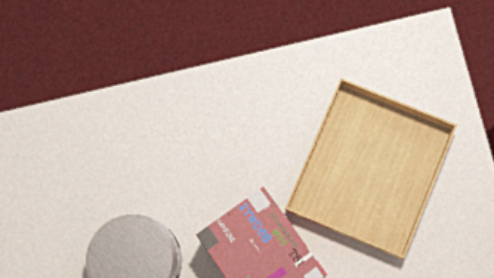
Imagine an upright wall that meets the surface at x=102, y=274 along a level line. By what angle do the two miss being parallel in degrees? About 90°.
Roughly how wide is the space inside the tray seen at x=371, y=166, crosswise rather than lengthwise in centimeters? About 11.7cm.
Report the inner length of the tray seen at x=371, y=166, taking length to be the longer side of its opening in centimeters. About 13.5cm.
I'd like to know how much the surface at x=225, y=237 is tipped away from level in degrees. About 0°.
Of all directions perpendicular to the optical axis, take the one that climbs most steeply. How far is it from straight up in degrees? About 77°.
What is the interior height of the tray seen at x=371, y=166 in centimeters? About 1.6cm.
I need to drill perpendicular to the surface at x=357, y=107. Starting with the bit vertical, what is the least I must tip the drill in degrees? About 0°.
